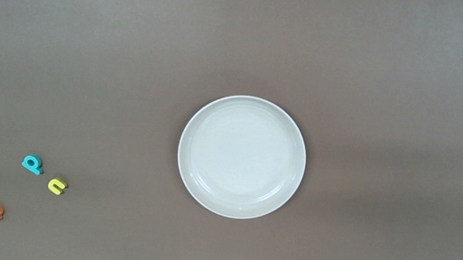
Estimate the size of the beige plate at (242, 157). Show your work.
Physical span ~ 20.1 cm
Edges: (177, 157), (306, 157)
Apparent span = 306 - 177 = 129 px
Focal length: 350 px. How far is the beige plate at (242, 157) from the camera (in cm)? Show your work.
Depth = focal length * physical span / apparent span = 350 * 20.1 / 129 = 54.5 cm
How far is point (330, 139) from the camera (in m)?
0.56
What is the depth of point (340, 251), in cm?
60.5
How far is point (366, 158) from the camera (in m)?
0.56
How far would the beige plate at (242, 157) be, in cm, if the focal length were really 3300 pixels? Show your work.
Depth = focal length * physical span / apparent span = 3300 * 20.1 / 129 = 514.2 cm
